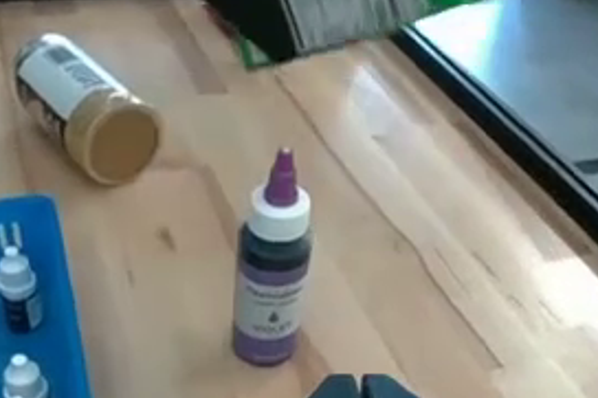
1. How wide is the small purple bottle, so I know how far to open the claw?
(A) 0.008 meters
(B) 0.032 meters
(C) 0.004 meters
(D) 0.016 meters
(B)
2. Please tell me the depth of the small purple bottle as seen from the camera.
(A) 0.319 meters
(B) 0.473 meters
(A)
